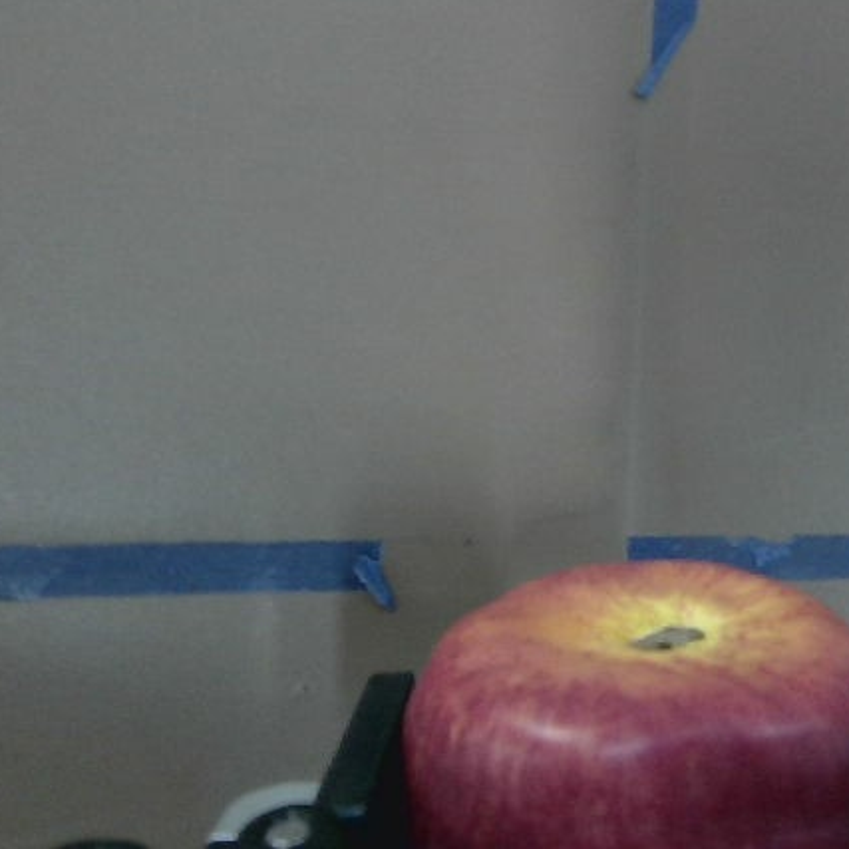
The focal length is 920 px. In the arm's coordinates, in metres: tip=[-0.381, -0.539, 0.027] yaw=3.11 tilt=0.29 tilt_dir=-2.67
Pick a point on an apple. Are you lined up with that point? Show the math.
Apple: pixel (645, 704)
Going straight down, the gripper lands at: (635, 705)
Offset right in the image ≈ -0.005 m
Offset up in the image ≈ 0.008 m
Image right, in the arm's axes = (cos(yaw), sin(yaw)) = (cos(3.11), sin(3.11)) = (-1.000, 0.032)
Image up, in the arm's axes = (-sin(yaw), cos(yaw)) = (-0.032, -1.000)
Move = offset right * image right + offset up * image up = -0.005 * (-1.000, 0.032) + 0.008 * (-0.032, -1.000) = (0.005, -0.008) m
New position = tip + move = (-0.381, -0.539) + (0.005, -0.008) = (-0.376, -0.547) m
Length of the move = sqrt(0.005^2 + (-0.008)^2) = 0.009 m
Lined up (within 0.02 m)? 0.009 < 0.02, so yes
